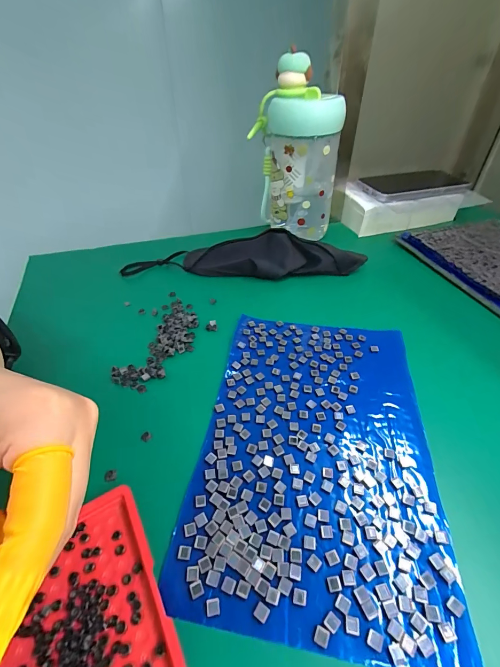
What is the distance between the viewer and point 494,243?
0.40m

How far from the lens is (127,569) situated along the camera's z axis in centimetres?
16.4

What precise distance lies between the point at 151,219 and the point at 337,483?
2.226ft

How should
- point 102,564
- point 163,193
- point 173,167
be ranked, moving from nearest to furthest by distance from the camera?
point 102,564, point 173,167, point 163,193

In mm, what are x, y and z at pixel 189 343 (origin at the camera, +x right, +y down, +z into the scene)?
(-56, 9, 288)

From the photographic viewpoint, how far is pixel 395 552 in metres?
0.17

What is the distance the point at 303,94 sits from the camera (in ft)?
1.10

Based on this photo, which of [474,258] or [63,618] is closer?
[63,618]

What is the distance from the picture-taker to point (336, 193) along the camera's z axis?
1.497 feet

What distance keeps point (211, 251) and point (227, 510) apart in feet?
0.93

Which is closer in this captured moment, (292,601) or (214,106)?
(292,601)

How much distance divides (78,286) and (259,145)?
0.990 ft

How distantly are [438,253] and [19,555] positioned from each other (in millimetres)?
450

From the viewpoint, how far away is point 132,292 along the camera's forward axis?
388 millimetres

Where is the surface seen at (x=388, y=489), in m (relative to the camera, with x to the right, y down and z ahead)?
(0.084, 0.095, 0.191)

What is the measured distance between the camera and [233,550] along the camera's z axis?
16.8 cm

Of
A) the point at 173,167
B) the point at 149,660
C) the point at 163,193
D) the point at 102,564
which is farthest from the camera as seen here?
the point at 163,193

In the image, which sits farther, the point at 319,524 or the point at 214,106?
the point at 214,106

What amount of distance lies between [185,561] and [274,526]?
0.05m

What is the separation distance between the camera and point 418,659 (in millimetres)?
138

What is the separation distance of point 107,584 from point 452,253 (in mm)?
452

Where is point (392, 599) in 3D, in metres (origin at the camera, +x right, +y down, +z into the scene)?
(0.069, 0.130, 0.153)

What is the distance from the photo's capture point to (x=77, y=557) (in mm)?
168
